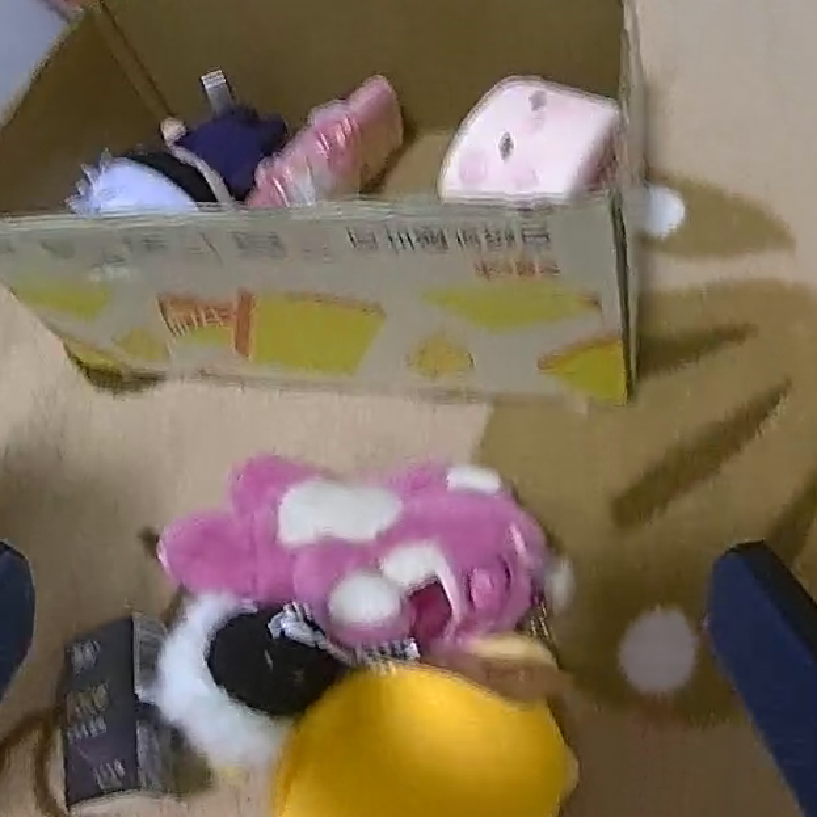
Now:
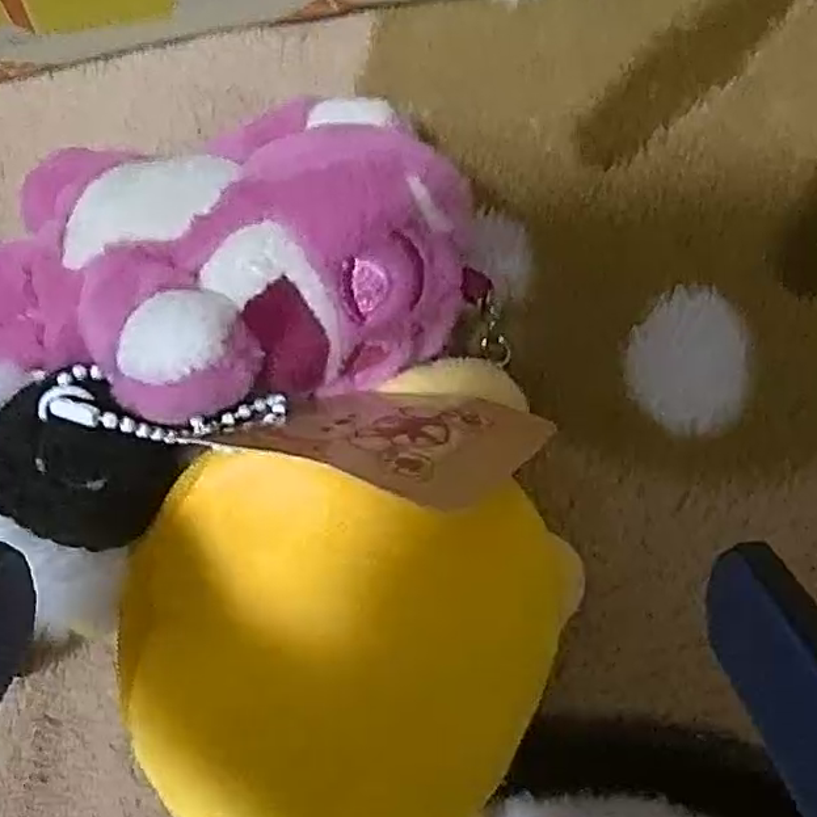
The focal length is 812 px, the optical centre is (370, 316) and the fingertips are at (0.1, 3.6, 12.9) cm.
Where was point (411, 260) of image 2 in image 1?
[505, 576]
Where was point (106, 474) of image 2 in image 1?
[304, 672]
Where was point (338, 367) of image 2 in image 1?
[453, 630]
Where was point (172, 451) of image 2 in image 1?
[345, 663]
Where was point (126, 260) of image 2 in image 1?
[334, 548]
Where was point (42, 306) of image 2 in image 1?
[259, 561]
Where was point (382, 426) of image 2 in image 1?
[474, 667]
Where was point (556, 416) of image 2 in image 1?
[573, 673]
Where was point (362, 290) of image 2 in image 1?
[476, 589]
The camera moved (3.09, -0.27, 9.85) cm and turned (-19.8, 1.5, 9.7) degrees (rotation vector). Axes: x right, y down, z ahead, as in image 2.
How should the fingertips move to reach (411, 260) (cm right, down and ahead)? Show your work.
Same point in image 1: (505, 576)
Lens distortion: too large to triangulate
Depth ≈ 13.3 cm
Right of the camera = (x - centre x) · depth / focal length = (411 - 370) · 13.3 / 812 = 0.7 cm
Down from the camera = (y - centre y) · depth / focal length = (260 - 316) · 13.3 / 812 = -0.9 cm
Offset = (right, down, depth) - fingertips = (0.7, -0.9, 13.3) - (0.1, 3.6, 12.9) = (0.6, -4.5, 0.4) cm
Would closing now pinch that exact spot? no
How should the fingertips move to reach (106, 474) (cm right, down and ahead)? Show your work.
Same point in image 1: (304, 672)
Lens distortion: large, but it mostly cancels out here
Without the rotation = (304, 672) rotated by (19.8, -1.5, -9.7) degrees = (322, 380)
Parallax in x = 322 - 106 = 216 px
Pixels from centre = 322 - 370 = -48 px
Depth = (focal length · move right - pixels from centre · move ahead) / parallax = (812 · 3.09 - (-48) · 9.85) / 216 = (2509.08 - (-472.8)) / 216 = 2981.88 / 216 = 13.8 cm
Right of the camera ≈ -4.7 cm
Down from the camera ≈ 2.8 cm
Offset = (right, down, depth) - fingertips = (-4.7, 2.8, 13.8) - (0.1, 3.6, 12.9) = (-4.8, -0.8, 0.9) cm
Would closing now pinch that exact spot? maybe
